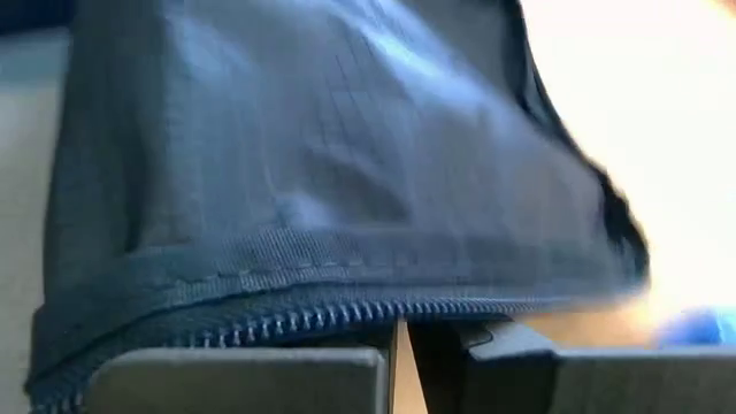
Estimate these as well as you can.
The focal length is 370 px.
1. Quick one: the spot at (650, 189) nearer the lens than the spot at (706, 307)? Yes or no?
no
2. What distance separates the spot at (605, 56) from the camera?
24.9 cm
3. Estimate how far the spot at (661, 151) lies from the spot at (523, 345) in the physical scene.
21.4 cm
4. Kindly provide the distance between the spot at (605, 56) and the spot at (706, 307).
16.9 cm
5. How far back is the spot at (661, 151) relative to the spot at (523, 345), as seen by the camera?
15.1 cm
